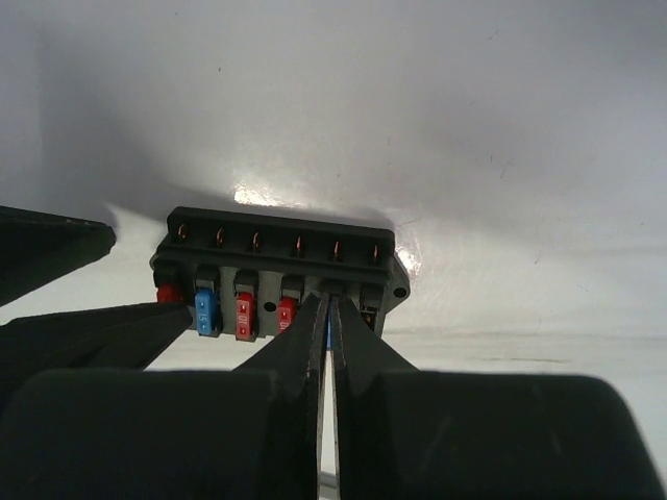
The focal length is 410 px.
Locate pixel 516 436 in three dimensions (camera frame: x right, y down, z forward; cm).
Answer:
(1.4, 1.4, 3.1)

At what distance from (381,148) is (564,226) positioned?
0.270 ft

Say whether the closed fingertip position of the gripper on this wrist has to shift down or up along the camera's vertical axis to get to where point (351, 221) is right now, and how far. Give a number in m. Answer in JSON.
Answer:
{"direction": "up", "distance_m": 0.031}

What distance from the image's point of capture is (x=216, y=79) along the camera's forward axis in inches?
5.70

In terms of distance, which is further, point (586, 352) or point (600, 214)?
point (586, 352)

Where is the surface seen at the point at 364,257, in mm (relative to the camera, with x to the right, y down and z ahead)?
(11, 2, 161)

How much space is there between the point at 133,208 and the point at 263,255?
0.212 ft

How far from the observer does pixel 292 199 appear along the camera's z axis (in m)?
0.167

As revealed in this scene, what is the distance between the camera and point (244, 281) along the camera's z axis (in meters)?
0.150

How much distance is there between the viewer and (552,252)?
173 millimetres

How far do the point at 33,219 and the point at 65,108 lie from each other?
4.3 centimetres

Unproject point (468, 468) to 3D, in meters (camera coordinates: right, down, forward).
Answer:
(0.010, 0.016, 0.030)

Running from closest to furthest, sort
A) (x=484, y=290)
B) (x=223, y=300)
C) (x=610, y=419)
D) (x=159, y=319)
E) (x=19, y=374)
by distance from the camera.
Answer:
(x=610, y=419) → (x=19, y=374) → (x=159, y=319) → (x=223, y=300) → (x=484, y=290)

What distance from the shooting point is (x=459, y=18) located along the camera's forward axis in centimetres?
13.0

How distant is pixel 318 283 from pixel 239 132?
0.064 meters

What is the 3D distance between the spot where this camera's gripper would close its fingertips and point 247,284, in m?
0.027

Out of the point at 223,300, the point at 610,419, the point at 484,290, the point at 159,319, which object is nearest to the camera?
the point at 610,419

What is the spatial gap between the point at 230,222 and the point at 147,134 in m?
0.046

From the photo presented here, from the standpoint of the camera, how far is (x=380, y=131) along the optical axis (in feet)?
0.494

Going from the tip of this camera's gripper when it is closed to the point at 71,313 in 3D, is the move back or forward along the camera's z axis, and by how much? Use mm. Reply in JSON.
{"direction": "back", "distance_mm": 31}

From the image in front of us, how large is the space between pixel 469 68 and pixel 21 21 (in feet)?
0.505

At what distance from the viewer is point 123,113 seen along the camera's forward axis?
0.153 meters

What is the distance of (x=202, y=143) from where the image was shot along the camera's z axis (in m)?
0.157

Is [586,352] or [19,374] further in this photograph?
[586,352]

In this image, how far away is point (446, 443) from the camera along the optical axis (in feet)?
0.101

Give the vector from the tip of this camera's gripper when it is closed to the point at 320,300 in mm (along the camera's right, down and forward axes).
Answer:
(0, -3, -17)

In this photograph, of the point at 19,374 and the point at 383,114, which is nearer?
the point at 19,374
